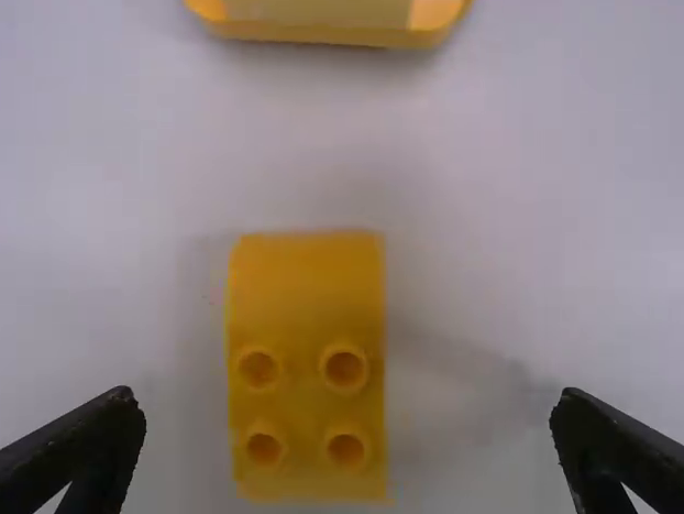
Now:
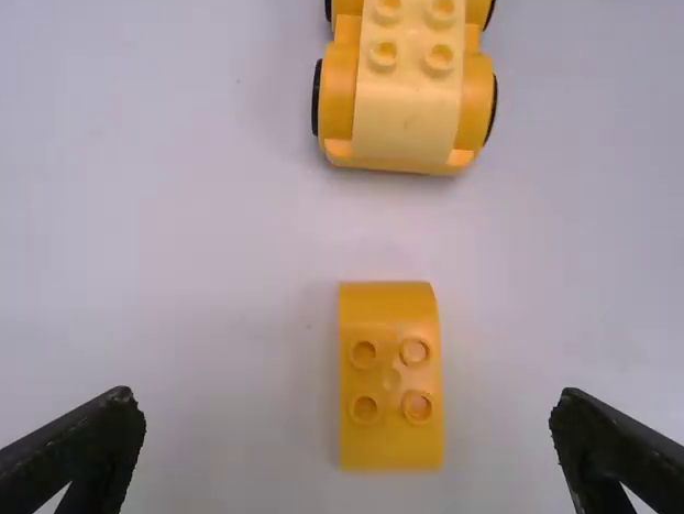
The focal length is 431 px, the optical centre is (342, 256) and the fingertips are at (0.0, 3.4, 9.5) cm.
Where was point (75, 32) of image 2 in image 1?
out of view
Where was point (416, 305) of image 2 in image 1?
[347, 283]
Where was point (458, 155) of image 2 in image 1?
[430, 10]
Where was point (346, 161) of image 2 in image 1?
[230, 29]
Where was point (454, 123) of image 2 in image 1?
out of view
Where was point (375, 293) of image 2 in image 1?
[289, 261]
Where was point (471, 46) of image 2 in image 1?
out of view
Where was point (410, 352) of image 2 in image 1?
[336, 362]
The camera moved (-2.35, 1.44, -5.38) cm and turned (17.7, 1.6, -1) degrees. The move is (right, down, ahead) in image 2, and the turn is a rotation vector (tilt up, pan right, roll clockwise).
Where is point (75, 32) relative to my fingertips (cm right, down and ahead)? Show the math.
Match in image 1: out of view, so can't triangulate
Estimated depth ≈ 17.4 cm
Right of the camera ≈ -11.0 cm
Down from the camera ≈ -9.2 cm
From the fingertips = (right, down, depth) - fingertips = (-11.0, -9.2, 17.4) - (0.0, 3.4, 9.5) = (-11.0, -12.6, 7.9) cm
Between the fingers? no
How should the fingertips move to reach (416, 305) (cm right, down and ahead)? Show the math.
Match in image 1: (347, 283)
Lens distortion: small
Corrected for the turn = (347, 283) rotated by (-17.7, -1.6, 1) degrees = (333, 424)
Shift in y = 424 - 305 = 119 px
Pixels from centre = 424 - 256 = 168 px
Depth = (focal length * move down - pixels from centre * move ahead) / shift = (431 * 1.44 - 168 * (-5.38)) / 119 = (620.64 - (-903.84)) / 119 = 1524.48 / 119 = 12.8 cm
Right of the camera = (x - centre x) * depth / focal length = (416 - 342) * 12.8 / 431 = 2.2 cm
Down from the camera = (y - centre y) * depth / focal length = (305 - 256) * 12.8 / 431 = 1.5 cm
From the fingertips = (right, down, depth) - fingertips = (2.2, 1.5, 12.8) - (0.0, 3.4, 9.5) = (2.2, -1.9, 3.3) cm
Between the fingers? no
